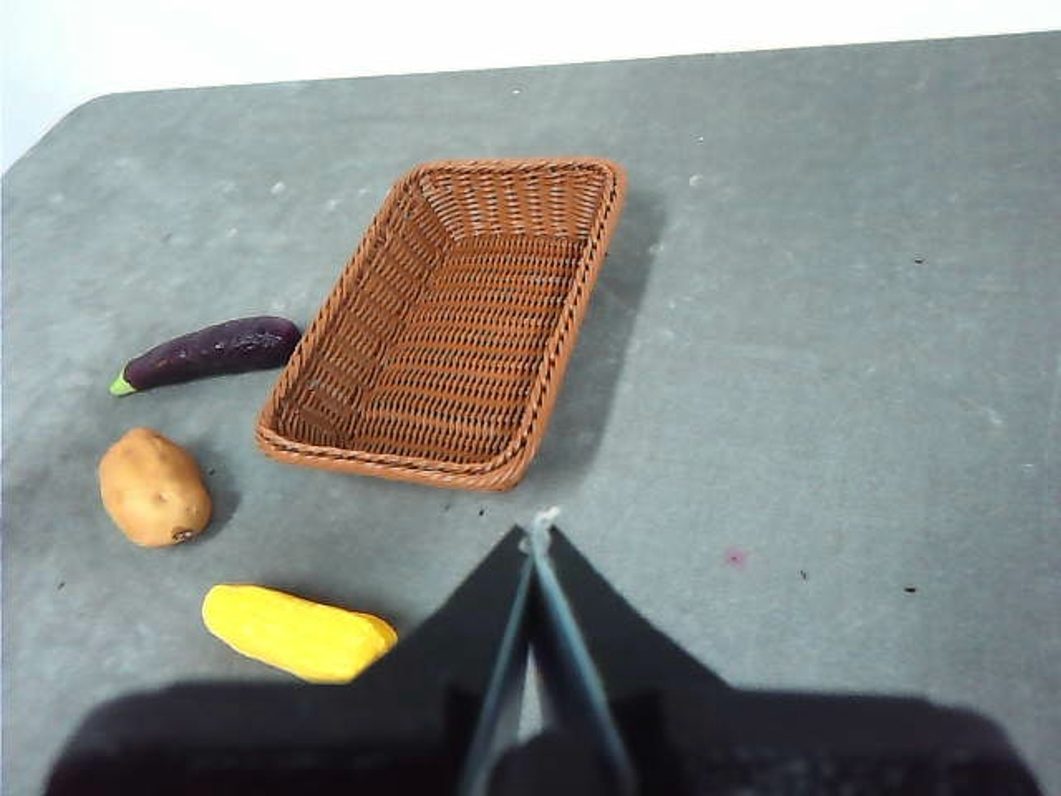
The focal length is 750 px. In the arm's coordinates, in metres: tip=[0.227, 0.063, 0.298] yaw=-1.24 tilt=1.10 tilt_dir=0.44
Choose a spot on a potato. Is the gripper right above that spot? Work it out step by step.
Potato: at (155, 485)
Going straight down, the gripper lands: below the picture
Gap right in the picture ≈ -0.303 m
Gap up in the picture ≈ 0.205 m
Picture right, in the arm's axes = (cos(yaw), sin(yaw)) = (cos(-1.24), sin(-1.24)) = (0.325, -0.946)
Picture up, in the arm's axes = (-sin(yaw), cos(yaw)) = (0.946, 0.325)
Move = gap right × picture right + gap up × picture up = -0.303 × (0.325, -0.946) + 0.205 × (0.946, 0.325) = (0.095, 0.353) m
Target = tip + move = (0.227, 0.063) + (0.095, 0.353) = (0.322, 0.416) m
Distance to move = √(0.095² + 0.353²) = 0.366 m
Lined up (within 0.02 m)? 0.366 ≥ 0.02, so no
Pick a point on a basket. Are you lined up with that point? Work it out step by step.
Basket: at (572, 305)
Going straight down, the gripper lands: below the picture
Gap right in the picture ≈ -0.023 m
Gap up in the picture ≈ 0.289 m
Picture right, in the arm's axes = (cos(yaw), sin(yaw)) = (cos(-1.24), sin(-1.24)) = (0.325, -0.946)
Picture up, in the arm's axes = (-sin(yaw), cos(yaw)) = (0.946, 0.325)
Move = gap right × picture right + gap up × picture up = -0.023 × (0.325, -0.946) + 0.289 × (0.946, 0.325) = (0.266, 0.116) m
Target = tip + move = (0.227, 0.063) + (0.266, 0.116) = (0.493, 0.179) m
Distance to move = √(0.266² + 0.116²) = 0.290 m
Lined up (within 0.02 m)? 0.290 ≥ 0.02, so no
